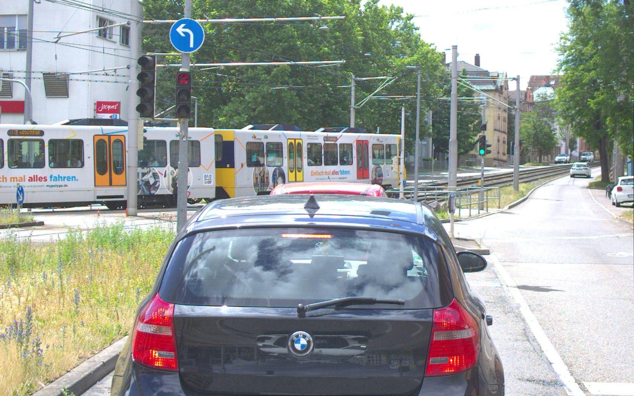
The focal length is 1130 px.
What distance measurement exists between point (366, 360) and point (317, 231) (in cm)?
74

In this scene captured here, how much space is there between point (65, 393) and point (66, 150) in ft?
124

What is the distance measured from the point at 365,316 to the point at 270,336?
1.23ft

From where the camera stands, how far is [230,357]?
4457 millimetres

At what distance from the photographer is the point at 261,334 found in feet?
14.3

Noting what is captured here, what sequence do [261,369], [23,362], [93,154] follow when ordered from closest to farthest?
[261,369]
[23,362]
[93,154]

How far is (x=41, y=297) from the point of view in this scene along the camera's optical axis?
41.2 ft

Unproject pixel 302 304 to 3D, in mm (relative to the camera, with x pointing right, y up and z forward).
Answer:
(-50, -446, 4591)

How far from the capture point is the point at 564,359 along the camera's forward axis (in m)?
9.77

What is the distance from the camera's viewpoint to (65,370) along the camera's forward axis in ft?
26.2

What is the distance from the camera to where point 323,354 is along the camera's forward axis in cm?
438

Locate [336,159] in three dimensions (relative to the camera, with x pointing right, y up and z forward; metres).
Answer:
(1.11, 1.72, 57.10)

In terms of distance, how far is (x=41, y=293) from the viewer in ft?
41.3

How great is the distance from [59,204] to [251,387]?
135ft

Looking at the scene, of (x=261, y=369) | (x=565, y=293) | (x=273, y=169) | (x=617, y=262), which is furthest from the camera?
(x=273, y=169)

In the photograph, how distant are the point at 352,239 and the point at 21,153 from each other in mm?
39904

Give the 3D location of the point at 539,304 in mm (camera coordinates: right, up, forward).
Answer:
(2804, -1370, 14126)

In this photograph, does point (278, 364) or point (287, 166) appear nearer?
point (278, 364)

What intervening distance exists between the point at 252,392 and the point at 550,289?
12006mm

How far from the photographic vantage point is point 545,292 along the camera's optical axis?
50.6 ft

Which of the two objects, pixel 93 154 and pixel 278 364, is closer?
pixel 278 364

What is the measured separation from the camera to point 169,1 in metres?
74.5

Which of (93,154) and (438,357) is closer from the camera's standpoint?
(438,357)
